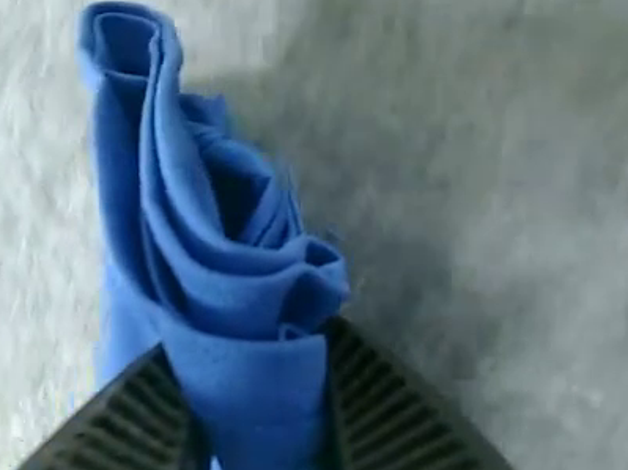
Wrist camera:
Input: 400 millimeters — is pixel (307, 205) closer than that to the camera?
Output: yes
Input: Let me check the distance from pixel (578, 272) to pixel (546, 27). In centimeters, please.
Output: 5.8 centimeters
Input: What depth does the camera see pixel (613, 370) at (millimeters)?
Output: 167 millimeters
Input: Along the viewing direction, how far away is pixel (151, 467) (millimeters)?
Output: 94 millimeters
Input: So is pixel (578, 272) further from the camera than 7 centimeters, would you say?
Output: yes
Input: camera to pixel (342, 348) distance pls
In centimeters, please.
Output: 12.0 centimeters
